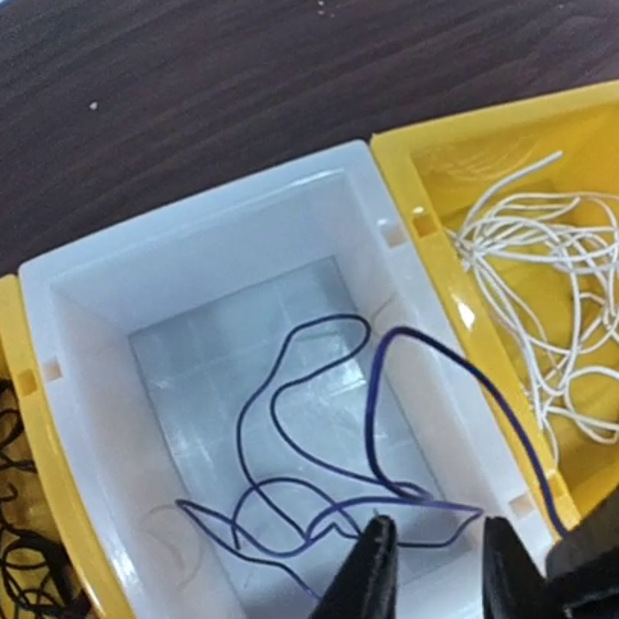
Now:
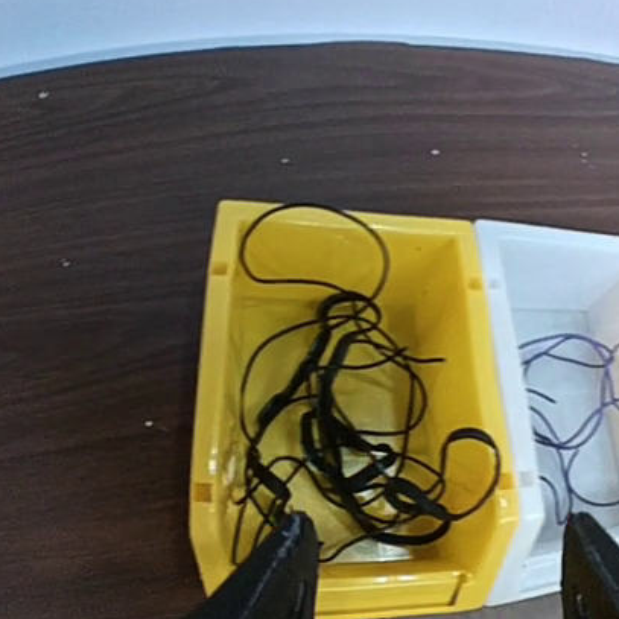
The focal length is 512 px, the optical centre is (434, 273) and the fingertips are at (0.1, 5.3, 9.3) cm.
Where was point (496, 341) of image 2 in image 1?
[71, 469]
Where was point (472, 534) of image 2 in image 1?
out of view
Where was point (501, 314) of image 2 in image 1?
[70, 420]
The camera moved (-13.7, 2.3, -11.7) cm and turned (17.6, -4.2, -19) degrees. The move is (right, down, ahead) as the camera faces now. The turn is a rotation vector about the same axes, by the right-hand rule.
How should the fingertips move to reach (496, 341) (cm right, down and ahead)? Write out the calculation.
Same point in image 1: (71, 469)
Lens distortion: too large to triangulate
Depth ~ 21.9 cm
Right of the camera = (x - centre x) * depth / focal length = (496 - 434) * 21.9 / 512 = 2.7 cm
Down from the camera = (y - centre y) * depth / focal length = (341 - 273) * 21.9 / 512 = 2.9 cm
Offset = (right, down, depth) - fingertips = (2.7, 2.9, 21.9) - (0.1, 5.3, 9.3) = (2.6, -2.4, 12.6) cm
Would the fingertips close on that exact spot? no
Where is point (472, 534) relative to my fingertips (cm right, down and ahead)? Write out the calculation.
Same point in image 1: out of view, so can't triangulate
Depth ~ 19.7 cm
Right of the camera ~ 1.6 cm
Down from the camera ~ 11.0 cm
Offset = (right, down, depth) - fingertips = (1.6, 11.0, 19.7) - (0.1, 5.3, 9.3) = (1.5, 5.7, 10.4) cm
Would the fingertips close on that exact spot? no
